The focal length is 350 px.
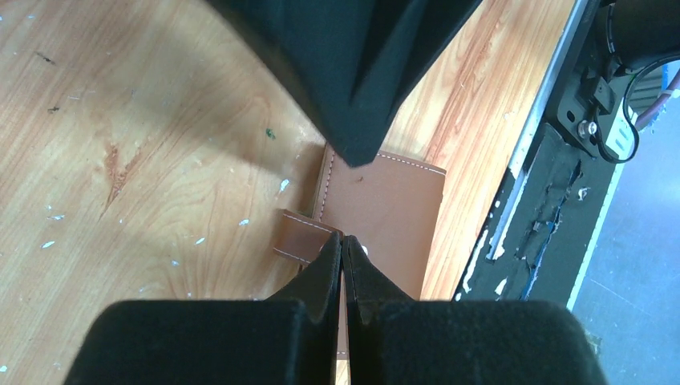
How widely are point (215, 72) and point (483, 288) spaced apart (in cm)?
21.6

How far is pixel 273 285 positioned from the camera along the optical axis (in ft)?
0.572

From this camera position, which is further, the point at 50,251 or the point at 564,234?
the point at 564,234

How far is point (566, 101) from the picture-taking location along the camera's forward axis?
25.5cm

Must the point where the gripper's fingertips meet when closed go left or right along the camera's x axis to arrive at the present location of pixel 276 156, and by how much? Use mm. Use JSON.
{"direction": "left", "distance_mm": 33}

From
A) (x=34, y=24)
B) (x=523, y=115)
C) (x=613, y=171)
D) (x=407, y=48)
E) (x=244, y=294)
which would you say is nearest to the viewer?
(x=407, y=48)

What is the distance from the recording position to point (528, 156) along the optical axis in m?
0.254

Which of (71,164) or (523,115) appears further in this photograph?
(523,115)

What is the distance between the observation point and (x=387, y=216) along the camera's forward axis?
178mm

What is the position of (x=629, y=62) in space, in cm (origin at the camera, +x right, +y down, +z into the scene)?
(21.7, -10.2, 26.2)

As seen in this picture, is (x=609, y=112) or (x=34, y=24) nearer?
(x=34, y=24)

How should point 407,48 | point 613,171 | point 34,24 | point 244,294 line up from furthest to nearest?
point 613,171, point 244,294, point 34,24, point 407,48

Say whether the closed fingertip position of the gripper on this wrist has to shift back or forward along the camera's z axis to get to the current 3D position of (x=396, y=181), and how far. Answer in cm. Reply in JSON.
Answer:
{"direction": "forward", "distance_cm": 2.8}

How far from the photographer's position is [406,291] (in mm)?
190

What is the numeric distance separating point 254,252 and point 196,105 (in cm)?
7.2

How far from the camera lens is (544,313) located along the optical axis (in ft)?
0.109

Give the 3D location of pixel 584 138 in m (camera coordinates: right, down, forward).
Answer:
(0.185, -0.045, 0.266)

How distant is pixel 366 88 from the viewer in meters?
0.100

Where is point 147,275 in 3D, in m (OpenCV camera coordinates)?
(-0.086, 0.034, 0.148)

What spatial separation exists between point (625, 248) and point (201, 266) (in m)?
0.368

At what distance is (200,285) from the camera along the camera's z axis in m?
0.159

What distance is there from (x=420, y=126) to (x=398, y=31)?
0.401 feet

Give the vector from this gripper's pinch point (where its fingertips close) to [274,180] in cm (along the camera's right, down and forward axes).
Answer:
(-3.4, -2.6, 2.1)

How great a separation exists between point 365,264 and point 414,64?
0.206 ft

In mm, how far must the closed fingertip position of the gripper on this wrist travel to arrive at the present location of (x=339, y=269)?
44

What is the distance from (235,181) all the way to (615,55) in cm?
29.5

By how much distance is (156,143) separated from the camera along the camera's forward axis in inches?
5.75
